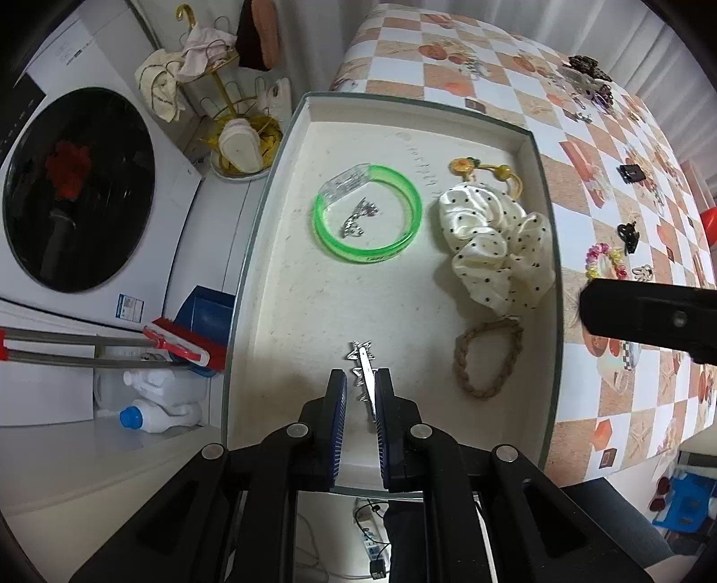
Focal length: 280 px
Tell me the distance from the viewpoint to the dotted cream scrunchie at (498, 245). Use meters. Answer: 0.157 m from the camera.
How far off is the surface at (548, 309) from whoever took this picture in meters? Answer: It's 0.164 m away.
Could you tell me how far apart the silver star hair clip at (364, 366) and the dotted cream scrunchie at (498, 245) really are in meters? Answer: roughly 0.115 m
Depth to the white tray at (278, 189), please. Use meters. Answer: Maybe 0.186 m.
